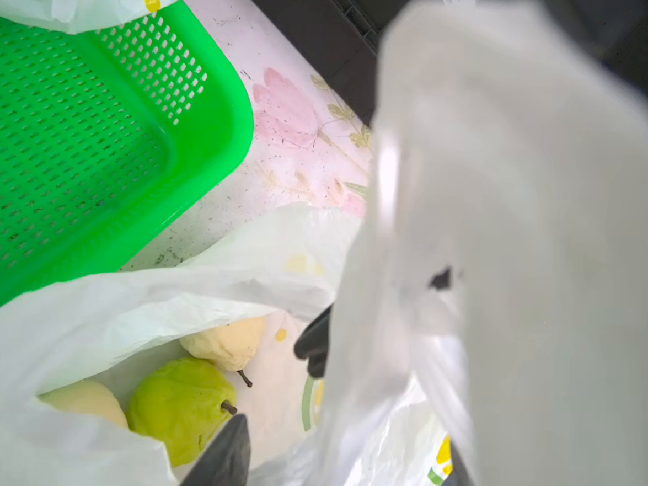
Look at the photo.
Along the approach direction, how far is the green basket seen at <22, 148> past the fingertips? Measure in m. 0.216 meters
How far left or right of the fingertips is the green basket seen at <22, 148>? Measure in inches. 9.9 inches left
